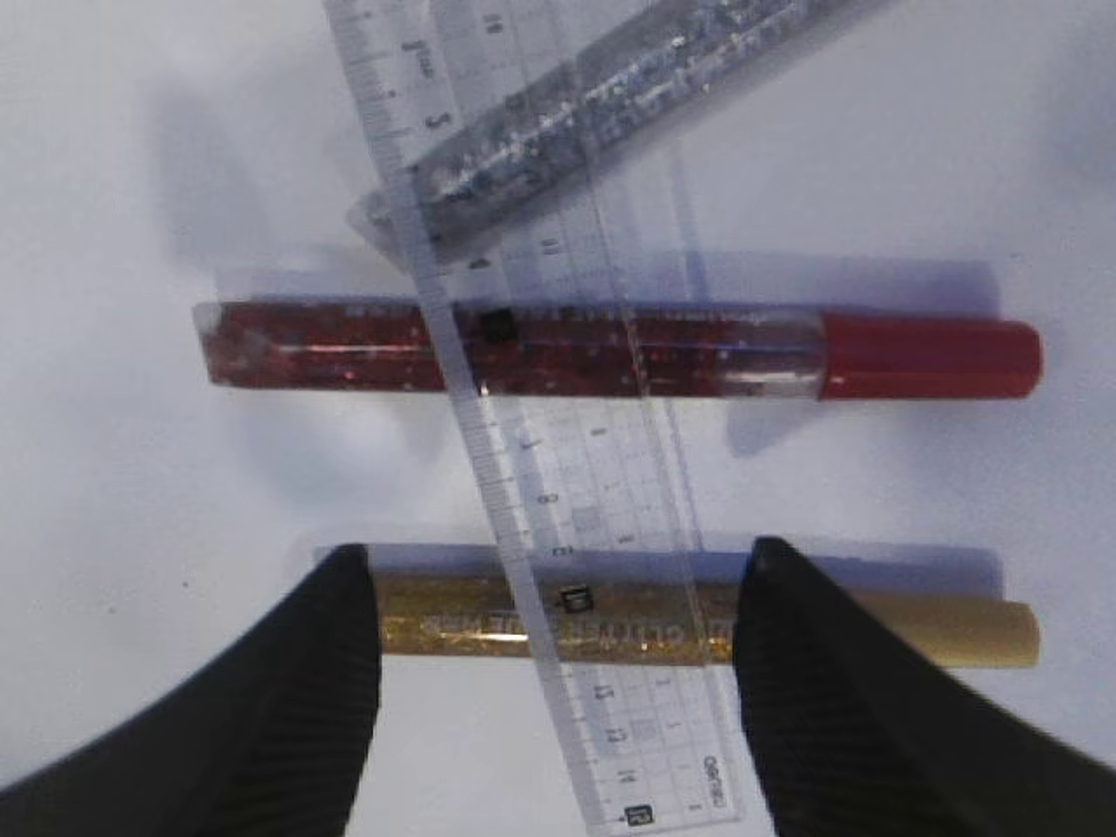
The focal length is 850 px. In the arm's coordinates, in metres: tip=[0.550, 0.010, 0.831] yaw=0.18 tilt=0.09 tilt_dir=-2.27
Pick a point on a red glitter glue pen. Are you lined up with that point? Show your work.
Red glitter glue pen: at (611, 349)
Going straight down, the gripper lands at: (560, 463)
Offset right in the picture ≈ 0.008 m
Offset up in the picture ≈ 0.023 m
Picture right, in the arm's axes = (cos(yaw), sin(yaw)) = (cos(0.18), sin(0.18)) = (0.984, 0.179)
Picture up, in the arm's axes = (-sin(yaw), cos(yaw)) = (-0.179, 0.984)
Move = offset right · picture right + offset up · picture up = 0.008 · (0.984, 0.179) + 0.023 · (-0.179, 0.984) = (0.004, 0.024) m
New position = tip + move = (0.550, 0.010) + (0.004, 0.024) = (0.554, 0.034) m
Distance to move = √(0.004² + 0.024²) = 0.024 m
Lined up (within 0.02 m)? 0.024 ≥ 0.02, so no
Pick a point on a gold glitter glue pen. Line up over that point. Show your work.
Gold glitter glue pen: at (698, 625)
Going straight down, the gripper lands at: (560, 463)
Offset right in the picture ≈ 0.025 m
Offset up in the picture ≈ -0.030 m
Picture right, in the arm's axes = (cos(yaw), sin(yaw)) = (cos(0.18), sin(0.18)) = (0.984, 0.179)
Picture up, in the arm's axes = (-sin(yaw), cos(yaw)) = (-0.179, 0.984)
Move = offset right · picture right + offset up · picture up = 0.025 · (0.984, 0.179) + (-0.030) · (-0.179, 0.984) = (0.030, -0.025) m
New position = tip + move = (0.550, 0.010) + (0.030, -0.025) = (0.580, -0.015) m
Distance to move = √(0.030² + (-0.025)²) = 0.039 m
Lined up already (within 0.02 m)? 0.039 ≥ 0.02, so no
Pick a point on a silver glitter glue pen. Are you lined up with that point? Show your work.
Silver glitter glue pen: at (611, 96)
Going straight down, the gripper lands at: (560, 463)
Offset right in the picture ≈ 0.007 m
Offset up in the picture ≈ 0.060 m
Picture right, in the arm's axes = (cos(yaw), sin(yaw)) = (cos(0.18), sin(0.18)) = (0.984, 0.179)
Picture up, in the arm's axes = (-sin(yaw), cos(yaw)) = (-0.179, 0.984)
Move = offset right · picture right + offset up · picture up = 0.007 · (0.984, 0.179) + 0.060 · (-0.179, 0.984) = (-0.004, 0.060) m
New position = tip + move = (0.550, 0.010) + (-0.004, 0.060) = (0.546, 0.070) m
Distance to move = √((-0.004)² + 0.060²) = 0.060 m
Lined up (within 0.02 m)? 0.060 ≥ 0.02, so no
